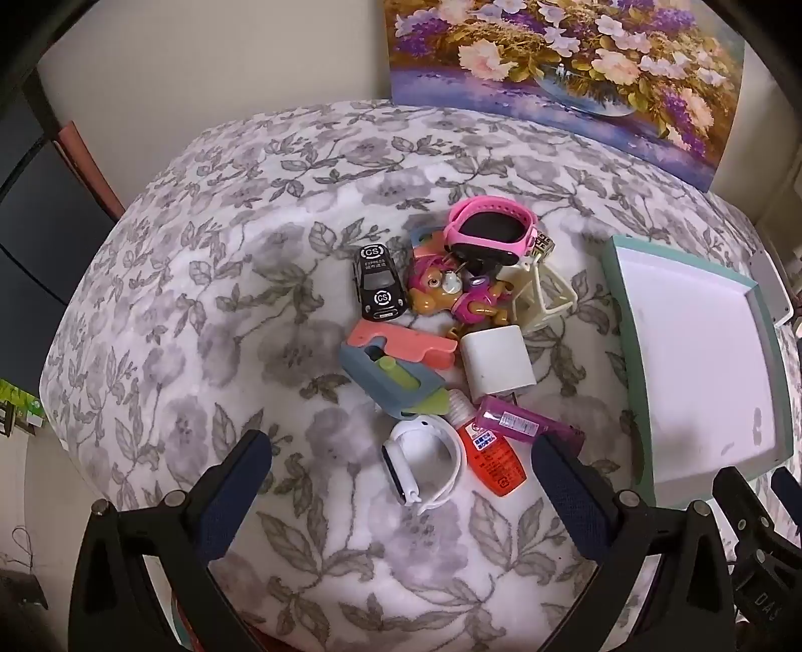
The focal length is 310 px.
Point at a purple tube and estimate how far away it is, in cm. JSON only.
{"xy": [496, 415], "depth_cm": 16.7}
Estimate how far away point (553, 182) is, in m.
0.281
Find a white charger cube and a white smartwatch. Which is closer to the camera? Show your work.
White charger cube: at (496, 363), depth ≈ 18.3 cm
White smartwatch: at (410, 494), depth ≈ 14.8 cm
Depths: 14.8 < 18.3
Closer: white smartwatch
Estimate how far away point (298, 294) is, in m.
0.248
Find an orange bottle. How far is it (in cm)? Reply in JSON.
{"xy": [494, 460], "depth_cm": 16.5}
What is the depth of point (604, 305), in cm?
21.8
